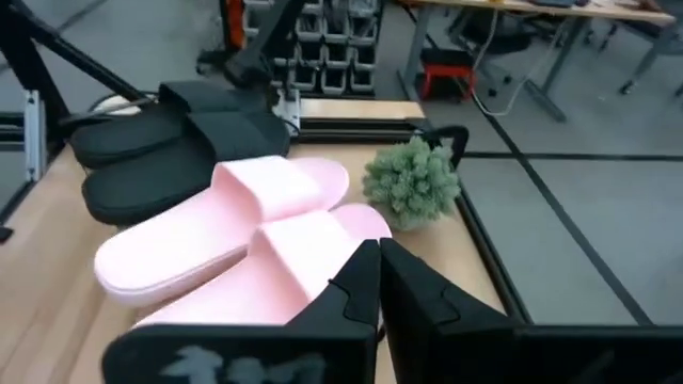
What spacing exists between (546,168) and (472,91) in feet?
2.662

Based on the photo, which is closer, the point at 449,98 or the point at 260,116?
the point at 260,116

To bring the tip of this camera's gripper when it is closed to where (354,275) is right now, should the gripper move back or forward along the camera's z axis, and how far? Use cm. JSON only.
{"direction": "back", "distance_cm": 3.3}

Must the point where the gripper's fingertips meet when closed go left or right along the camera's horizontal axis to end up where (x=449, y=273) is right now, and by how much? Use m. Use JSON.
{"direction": "right", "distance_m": 0.149}

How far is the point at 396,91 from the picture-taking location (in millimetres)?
2659

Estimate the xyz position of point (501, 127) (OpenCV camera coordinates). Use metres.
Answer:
(1.140, -0.482, 2.468)

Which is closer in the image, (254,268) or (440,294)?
(440,294)

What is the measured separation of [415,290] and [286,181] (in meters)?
0.277

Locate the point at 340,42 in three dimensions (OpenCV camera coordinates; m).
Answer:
(-0.014, -0.945, 2.127)

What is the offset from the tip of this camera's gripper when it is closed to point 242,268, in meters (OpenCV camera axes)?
(-0.094, 0.043, 0.176)

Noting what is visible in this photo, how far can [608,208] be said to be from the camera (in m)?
1.946

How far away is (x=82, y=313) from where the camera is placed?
42.3cm

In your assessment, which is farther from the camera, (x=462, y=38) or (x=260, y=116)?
(x=462, y=38)

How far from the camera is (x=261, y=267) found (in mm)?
279

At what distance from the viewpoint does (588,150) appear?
2.356 metres

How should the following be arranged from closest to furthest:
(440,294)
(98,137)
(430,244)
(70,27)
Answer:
(440,294) < (98,137) < (430,244) < (70,27)

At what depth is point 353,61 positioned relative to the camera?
2225 millimetres

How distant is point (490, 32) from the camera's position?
7.988ft

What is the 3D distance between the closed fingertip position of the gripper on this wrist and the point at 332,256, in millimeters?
174

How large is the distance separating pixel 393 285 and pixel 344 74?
91.90 inches

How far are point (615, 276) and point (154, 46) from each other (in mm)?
3523

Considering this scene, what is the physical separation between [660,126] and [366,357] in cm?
370.2

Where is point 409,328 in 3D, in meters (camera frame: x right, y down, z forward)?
(0.013, 0.027, 0.070)

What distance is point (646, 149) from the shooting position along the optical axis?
2.427m

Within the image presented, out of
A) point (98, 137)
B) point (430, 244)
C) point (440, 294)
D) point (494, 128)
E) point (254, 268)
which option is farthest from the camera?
point (494, 128)

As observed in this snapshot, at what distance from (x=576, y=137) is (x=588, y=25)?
811 mm

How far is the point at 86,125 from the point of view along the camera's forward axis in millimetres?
663
